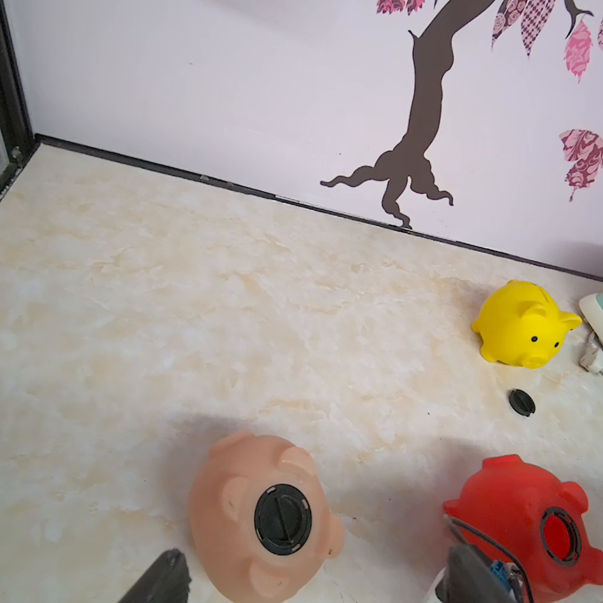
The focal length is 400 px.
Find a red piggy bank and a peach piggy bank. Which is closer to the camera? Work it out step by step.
Red piggy bank: pixel (516, 503), depth ≈ 34.7 cm
Peach piggy bank: pixel (265, 525), depth ≈ 27.8 cm
Comparison: 27.8 < 34.7
Closer: peach piggy bank
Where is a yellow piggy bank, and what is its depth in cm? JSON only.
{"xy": [524, 325], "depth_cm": 52.5}
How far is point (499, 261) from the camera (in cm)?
75.9
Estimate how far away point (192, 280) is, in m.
0.513
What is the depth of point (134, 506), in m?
0.347
